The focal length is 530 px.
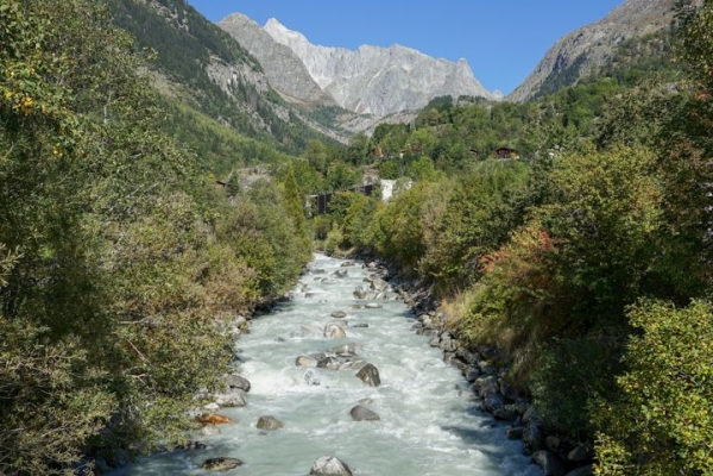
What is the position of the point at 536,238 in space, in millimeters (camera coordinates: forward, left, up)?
(24062, -8225, -27)

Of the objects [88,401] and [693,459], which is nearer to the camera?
[693,459]

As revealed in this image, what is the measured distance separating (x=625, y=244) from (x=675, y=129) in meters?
4.72

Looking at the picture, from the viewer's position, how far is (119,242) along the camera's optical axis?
16.1 m

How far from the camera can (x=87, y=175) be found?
15.5 metres

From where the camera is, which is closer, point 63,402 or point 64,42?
point 63,402

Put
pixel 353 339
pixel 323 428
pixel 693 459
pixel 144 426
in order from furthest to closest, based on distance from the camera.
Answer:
pixel 353 339 > pixel 323 428 > pixel 144 426 > pixel 693 459

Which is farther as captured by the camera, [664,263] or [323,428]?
[323,428]

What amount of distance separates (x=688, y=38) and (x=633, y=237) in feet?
19.8

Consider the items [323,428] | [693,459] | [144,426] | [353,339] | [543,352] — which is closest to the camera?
[693,459]

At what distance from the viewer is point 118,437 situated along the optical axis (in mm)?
15172

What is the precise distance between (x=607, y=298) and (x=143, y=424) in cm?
1472

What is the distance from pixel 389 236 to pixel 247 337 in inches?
1488

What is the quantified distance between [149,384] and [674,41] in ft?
57.4

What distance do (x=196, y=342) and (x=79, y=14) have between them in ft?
44.1

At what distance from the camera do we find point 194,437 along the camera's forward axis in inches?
820

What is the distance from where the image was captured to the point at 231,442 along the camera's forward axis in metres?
21.0

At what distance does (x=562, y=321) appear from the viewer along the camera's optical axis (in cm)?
2220

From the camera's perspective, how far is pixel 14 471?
38.5 feet

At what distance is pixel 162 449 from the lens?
19.6 m

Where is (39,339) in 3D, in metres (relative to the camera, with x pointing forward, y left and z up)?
(12.17, 7.32, -2.35)

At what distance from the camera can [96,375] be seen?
12.5m

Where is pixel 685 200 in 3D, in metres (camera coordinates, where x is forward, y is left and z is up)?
(13.16, -8.21, 0.94)
